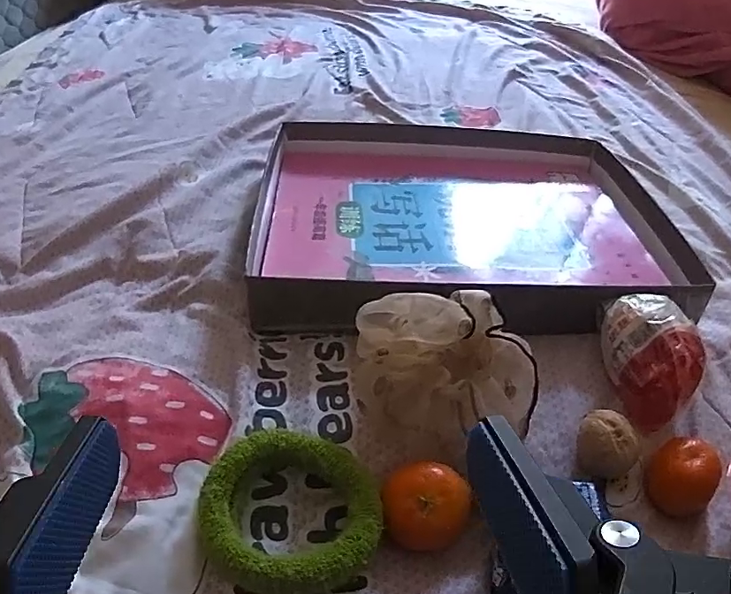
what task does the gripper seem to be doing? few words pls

Picking up small objects

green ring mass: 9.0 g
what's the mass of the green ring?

The green ring's mass is 9.0 g.

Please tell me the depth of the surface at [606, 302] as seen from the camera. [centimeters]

Approximately 30.5 cm.

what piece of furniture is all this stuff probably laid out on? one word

Bed

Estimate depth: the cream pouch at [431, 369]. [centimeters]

Maybe 24.4 cm.

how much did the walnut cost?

Can't tell the walnut's price from a photo.

